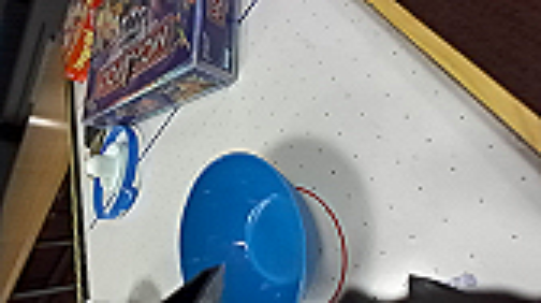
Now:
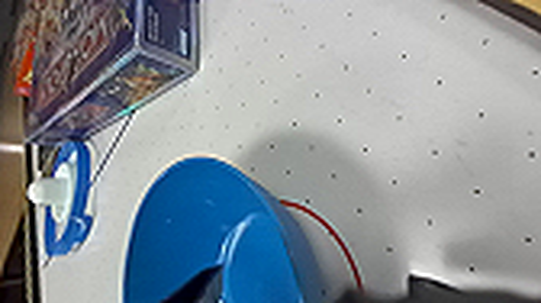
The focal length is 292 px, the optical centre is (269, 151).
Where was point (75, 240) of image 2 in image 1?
[122, 207]
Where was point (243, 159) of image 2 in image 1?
[269, 154]
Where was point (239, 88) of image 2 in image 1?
[269, 100]
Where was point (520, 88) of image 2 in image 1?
[452, 127]
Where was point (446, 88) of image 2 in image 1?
[411, 122]
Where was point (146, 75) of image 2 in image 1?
[195, 82]
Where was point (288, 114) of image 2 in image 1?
[304, 125]
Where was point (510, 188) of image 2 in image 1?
[439, 189]
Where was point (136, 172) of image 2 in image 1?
[179, 156]
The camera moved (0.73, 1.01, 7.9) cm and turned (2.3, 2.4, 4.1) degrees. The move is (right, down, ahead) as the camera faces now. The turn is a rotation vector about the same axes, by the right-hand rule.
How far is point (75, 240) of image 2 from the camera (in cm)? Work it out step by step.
Same point in image 1: (122, 207)
Lens distortion: small
Without the rotation = (122, 207) rotated by (-2.3, -2.4, -4.1) degrees = (110, 232)
Shift in x = 110 - 75 = 35 px
Pixels from centre = 110 - 269 = -159 px
Depth = (focal length · move right - pixels from centre · move ahead) / shift = (292 · 0.73 - (-159) · 7.9) / 35 = (213.16 - (-1256.1)) / 35 = 1469.26 / 35 = 42.0 cm
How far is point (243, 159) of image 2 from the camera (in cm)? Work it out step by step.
Same point in image 1: (269, 154)
Lens distortion: small
Without the rotation = (269, 154) rotated by (-2.3, -2.4, -4.1) degrees = (257, 166)
Shift in x = 257 - 243 = 14 px
Pixels from centre = 257 - 269 = -12 px
Depth = (focal length · move right - pixels from centre · move ahead) / shift = (292 · 0.73 - (-12) · 7.9) / 14 = (213.16 - (-94.8)) / 14 = 307.96 / 14 = 22.0 cm
